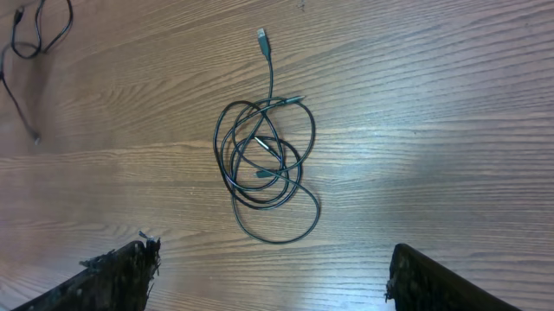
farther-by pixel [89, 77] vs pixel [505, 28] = 289 mm.
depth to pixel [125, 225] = 578 mm.
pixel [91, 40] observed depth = 606 mm.
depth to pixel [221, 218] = 484 mm.
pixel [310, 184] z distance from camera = 419 mm.
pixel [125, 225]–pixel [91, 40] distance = 407 mm.
